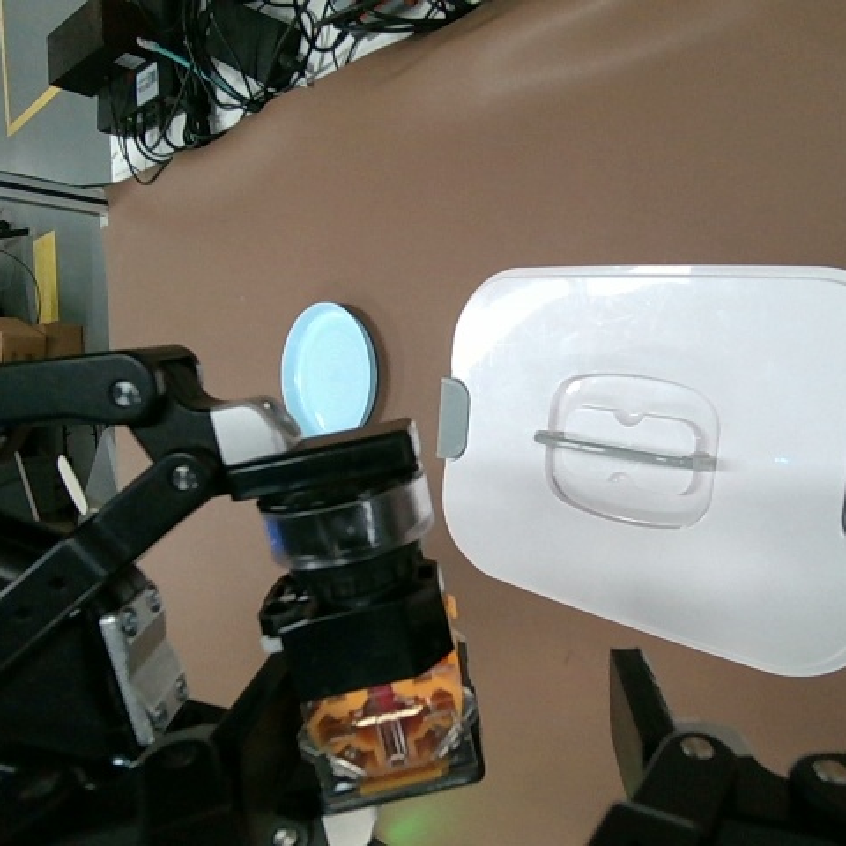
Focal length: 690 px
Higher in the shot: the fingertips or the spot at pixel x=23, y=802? the fingertips
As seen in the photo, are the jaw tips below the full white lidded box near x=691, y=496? yes
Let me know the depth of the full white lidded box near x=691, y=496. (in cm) 42.7 centimeters
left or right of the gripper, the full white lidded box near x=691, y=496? right
